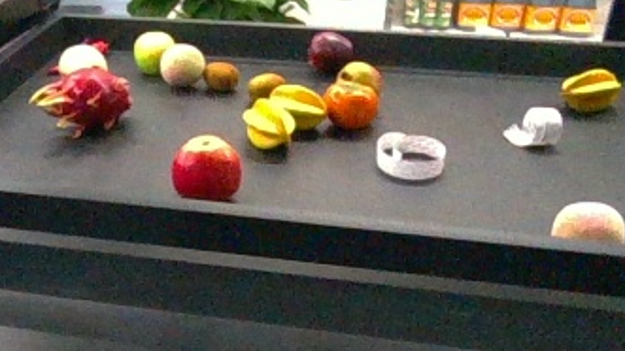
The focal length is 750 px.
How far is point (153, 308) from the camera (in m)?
0.815
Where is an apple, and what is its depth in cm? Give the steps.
Location: (206, 170)
Endpoints: (170, 167), (242, 167)
Size in the image = 242 − 170 = 72 px
True size ≈ 9.7 cm
Distance from the camera = focal length × true size / size in the image = 750 × 9.7 / 72 = 101.0 cm
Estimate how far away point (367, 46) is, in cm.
150.4
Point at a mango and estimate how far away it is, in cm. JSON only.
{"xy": [591, 223], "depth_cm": 89.7}
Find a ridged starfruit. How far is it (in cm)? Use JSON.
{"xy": [591, 85], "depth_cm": 129.7}
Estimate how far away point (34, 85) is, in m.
1.403
